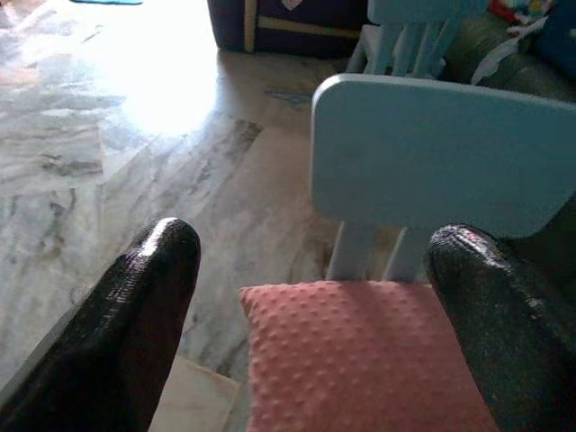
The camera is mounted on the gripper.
measured depth of the surface at (x=248, y=224) ... 105 cm.
distance camera to the surface at (x=230, y=332) ... 84 cm.
the surface at (x=268, y=328) z distance from camera ... 49 cm.
depth at the surface at (x=489, y=301) ... 8 cm.
3D dist the surface at (x=230, y=332) to the surface at (x=38, y=214) ... 62 cm.
proximity winner the surface at (x=534, y=411) vs the surface at (x=38, y=214) ... The surface at (x=534, y=411).
the surface at (x=358, y=322) depth from viewpoint ... 49 cm.
